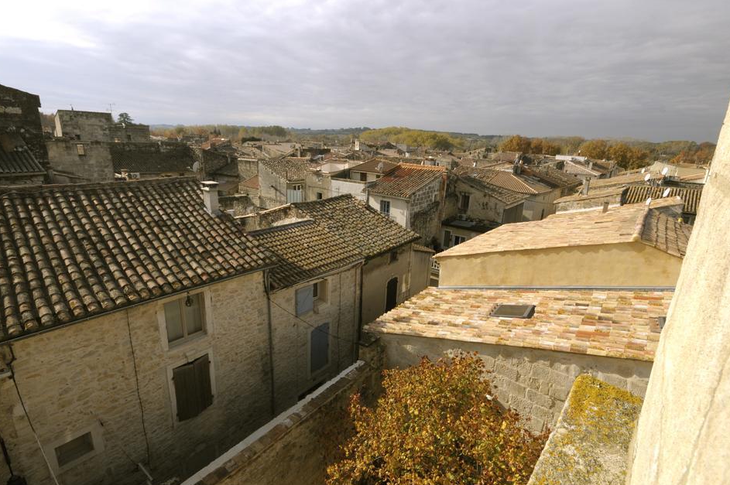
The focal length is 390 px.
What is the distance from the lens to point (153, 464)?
9832 millimetres

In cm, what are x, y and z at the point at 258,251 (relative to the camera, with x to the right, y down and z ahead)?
(-300, 23, 1102)

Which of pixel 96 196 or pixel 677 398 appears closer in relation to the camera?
pixel 677 398

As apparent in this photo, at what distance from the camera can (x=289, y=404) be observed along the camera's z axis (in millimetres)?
13258

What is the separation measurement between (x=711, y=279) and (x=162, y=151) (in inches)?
1754

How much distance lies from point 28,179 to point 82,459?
13.1 metres

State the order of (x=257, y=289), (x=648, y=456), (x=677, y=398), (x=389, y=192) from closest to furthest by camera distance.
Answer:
1. (x=677, y=398)
2. (x=648, y=456)
3. (x=257, y=289)
4. (x=389, y=192)

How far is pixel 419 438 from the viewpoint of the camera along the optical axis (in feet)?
21.6

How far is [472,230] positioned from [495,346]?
20850mm

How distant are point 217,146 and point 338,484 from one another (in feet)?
215

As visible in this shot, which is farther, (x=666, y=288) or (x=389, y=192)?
(x=389, y=192)

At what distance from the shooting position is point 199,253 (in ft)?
33.1

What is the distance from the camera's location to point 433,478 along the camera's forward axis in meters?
6.20

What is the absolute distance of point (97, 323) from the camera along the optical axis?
26.8 feet

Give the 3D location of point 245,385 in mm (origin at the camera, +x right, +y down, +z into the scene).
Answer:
(-3535, 4235, 11598)

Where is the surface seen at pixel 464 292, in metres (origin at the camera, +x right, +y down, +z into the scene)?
(3.23, 1.59, 12.67)

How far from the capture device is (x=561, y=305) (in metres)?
9.71

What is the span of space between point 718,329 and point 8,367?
32.4ft

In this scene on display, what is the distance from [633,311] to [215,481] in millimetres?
9291

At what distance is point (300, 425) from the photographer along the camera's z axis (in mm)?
8900

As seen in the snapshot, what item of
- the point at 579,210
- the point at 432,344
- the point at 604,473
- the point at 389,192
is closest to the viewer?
the point at 604,473

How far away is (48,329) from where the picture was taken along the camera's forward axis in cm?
726

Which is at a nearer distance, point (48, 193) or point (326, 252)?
point (48, 193)
